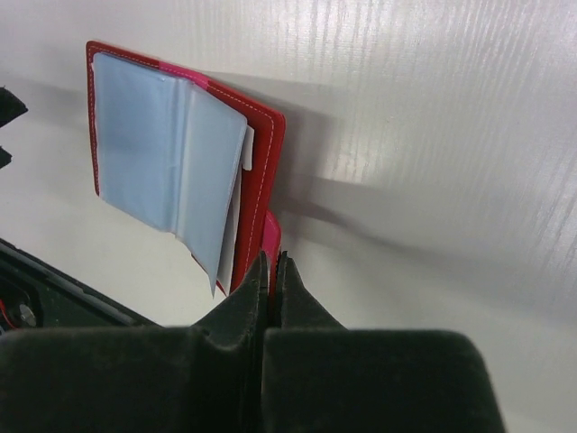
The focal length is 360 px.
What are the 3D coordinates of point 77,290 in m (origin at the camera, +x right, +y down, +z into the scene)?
(-0.209, 0.071, 0.342)

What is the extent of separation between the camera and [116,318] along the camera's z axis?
0.32m

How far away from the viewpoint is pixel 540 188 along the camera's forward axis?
0.13 meters

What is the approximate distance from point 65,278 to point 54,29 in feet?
0.74

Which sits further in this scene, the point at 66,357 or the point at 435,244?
the point at 435,244

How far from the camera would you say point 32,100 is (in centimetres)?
26.5

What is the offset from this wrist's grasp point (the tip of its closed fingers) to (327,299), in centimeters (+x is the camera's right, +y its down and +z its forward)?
(2.6, 2.5, 4.4)

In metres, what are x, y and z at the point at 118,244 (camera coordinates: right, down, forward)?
(-0.134, 0.020, 0.274)

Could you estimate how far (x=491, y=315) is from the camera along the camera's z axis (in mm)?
152

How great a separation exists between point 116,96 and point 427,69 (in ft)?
0.56

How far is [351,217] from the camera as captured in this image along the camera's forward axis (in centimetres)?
16.9

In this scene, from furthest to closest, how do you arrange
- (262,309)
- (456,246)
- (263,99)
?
(263,99), (456,246), (262,309)

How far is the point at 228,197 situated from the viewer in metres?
0.18

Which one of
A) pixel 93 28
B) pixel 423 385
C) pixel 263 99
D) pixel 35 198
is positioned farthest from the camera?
pixel 35 198

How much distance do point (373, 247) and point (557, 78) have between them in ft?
0.31

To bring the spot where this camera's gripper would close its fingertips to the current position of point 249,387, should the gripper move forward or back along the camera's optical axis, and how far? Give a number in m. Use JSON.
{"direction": "back", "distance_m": 0.093}

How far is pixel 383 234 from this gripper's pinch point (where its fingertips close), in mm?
53

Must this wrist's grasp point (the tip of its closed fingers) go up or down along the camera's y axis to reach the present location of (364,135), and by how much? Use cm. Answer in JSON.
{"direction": "up", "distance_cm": 5.5}

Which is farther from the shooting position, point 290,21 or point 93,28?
point 93,28

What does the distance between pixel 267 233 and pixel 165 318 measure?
155mm

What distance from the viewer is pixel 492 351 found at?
6.20 inches

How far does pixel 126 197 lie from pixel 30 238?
19.4 centimetres

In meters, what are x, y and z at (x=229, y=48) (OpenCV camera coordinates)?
(-0.030, -0.082, 0.170)

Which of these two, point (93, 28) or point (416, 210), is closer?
point (416, 210)

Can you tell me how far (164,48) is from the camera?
7.42 inches

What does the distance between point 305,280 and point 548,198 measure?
118mm

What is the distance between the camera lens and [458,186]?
0.14 meters
